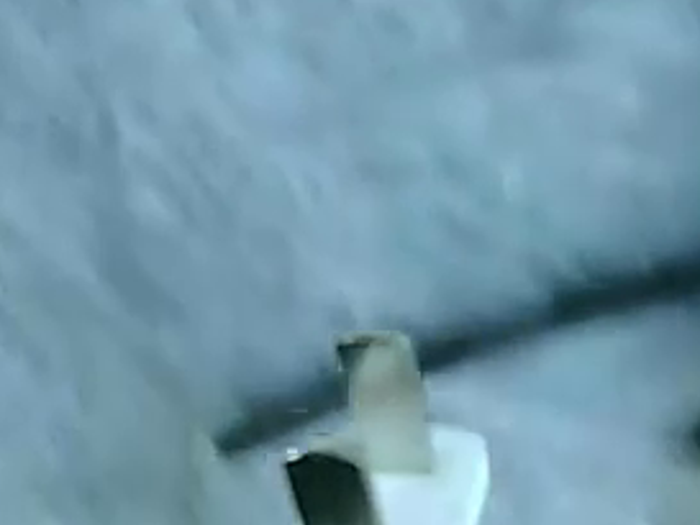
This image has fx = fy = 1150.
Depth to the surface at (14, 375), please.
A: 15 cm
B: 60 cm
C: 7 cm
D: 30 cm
A
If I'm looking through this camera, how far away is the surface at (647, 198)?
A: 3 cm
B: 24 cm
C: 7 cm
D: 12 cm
D
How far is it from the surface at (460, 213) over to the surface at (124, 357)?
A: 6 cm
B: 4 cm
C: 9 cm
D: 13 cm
B
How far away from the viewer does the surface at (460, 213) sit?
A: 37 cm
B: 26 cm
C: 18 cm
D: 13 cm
D
